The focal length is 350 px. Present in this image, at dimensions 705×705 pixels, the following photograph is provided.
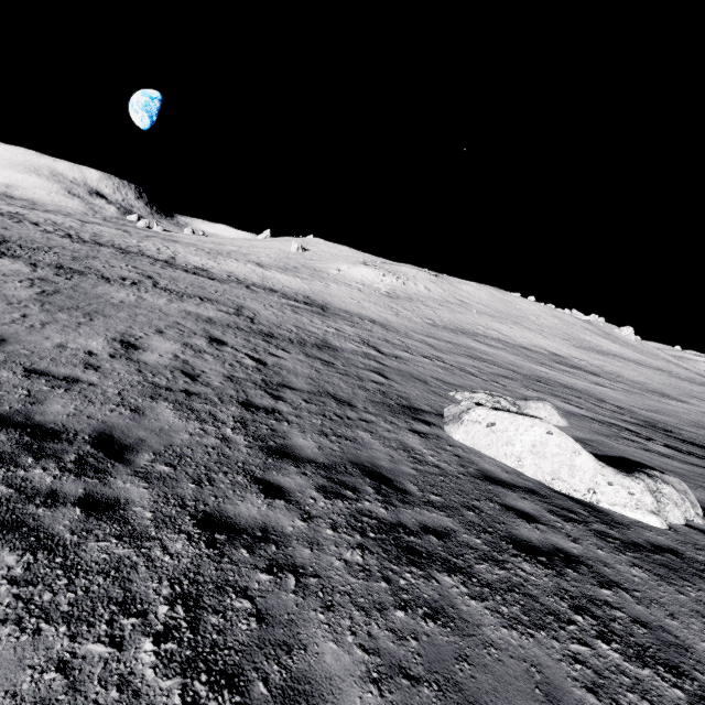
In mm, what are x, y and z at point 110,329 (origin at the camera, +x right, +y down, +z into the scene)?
(-7502, -701, 10938)

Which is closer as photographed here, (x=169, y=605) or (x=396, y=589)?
(x=169, y=605)

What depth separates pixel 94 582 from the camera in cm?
293

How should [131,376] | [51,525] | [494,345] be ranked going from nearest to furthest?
[51,525] < [131,376] < [494,345]

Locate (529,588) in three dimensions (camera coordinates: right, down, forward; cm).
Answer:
(203, 272, 405)

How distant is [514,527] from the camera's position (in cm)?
537

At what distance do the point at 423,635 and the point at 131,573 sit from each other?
263cm

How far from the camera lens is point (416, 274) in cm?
6431

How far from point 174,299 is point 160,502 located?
16468mm

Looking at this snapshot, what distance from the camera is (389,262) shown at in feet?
253

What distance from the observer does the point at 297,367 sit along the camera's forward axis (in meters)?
12.1

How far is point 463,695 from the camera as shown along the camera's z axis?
268 cm

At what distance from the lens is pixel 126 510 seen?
3.85m

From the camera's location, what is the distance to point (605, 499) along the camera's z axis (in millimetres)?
6953

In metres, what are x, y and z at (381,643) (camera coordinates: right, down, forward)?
(0.24, 2.44, 2.95)

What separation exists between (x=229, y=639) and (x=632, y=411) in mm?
25349

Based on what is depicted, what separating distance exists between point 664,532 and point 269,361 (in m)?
10.5

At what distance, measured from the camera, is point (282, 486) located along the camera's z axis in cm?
504

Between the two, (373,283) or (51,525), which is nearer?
(51,525)

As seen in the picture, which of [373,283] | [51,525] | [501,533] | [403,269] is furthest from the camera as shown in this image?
[403,269]

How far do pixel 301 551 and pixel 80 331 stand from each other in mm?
10049

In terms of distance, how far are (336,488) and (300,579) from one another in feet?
6.29

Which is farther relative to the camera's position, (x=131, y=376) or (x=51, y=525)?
(x=131, y=376)
